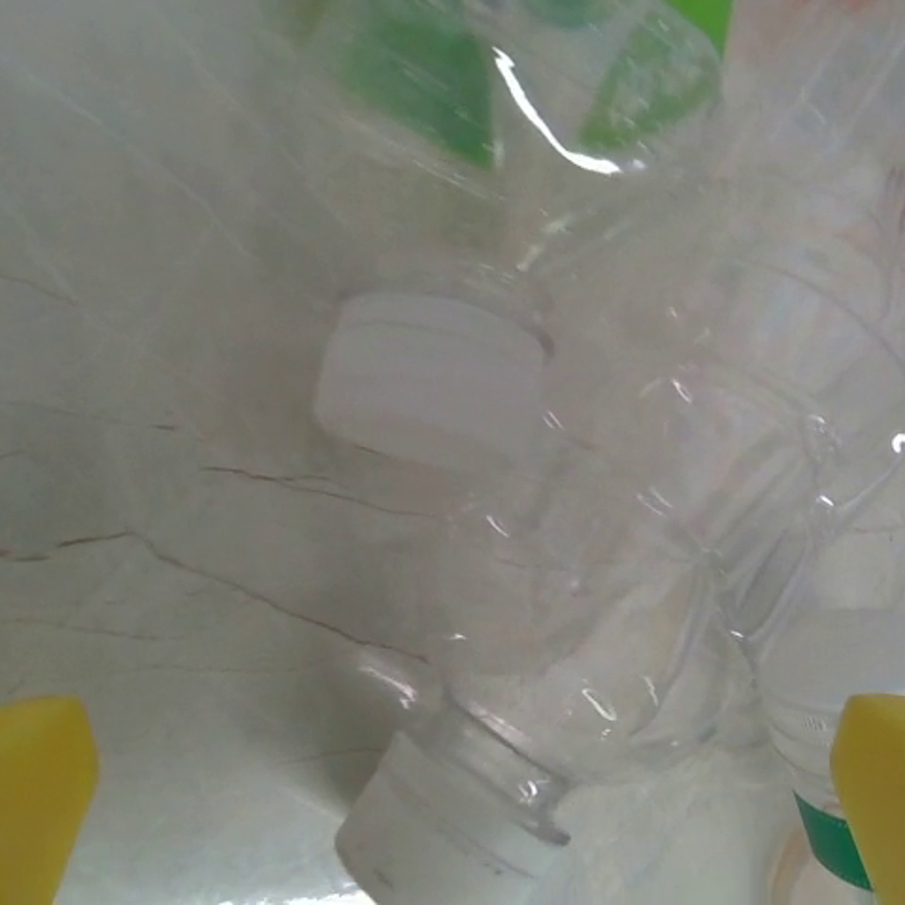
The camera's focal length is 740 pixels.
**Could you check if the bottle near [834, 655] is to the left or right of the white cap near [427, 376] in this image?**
Right.

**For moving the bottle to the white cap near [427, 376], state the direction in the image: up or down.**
Up.

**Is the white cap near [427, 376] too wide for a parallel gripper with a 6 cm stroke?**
No.

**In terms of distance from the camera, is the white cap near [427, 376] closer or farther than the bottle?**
Closer.

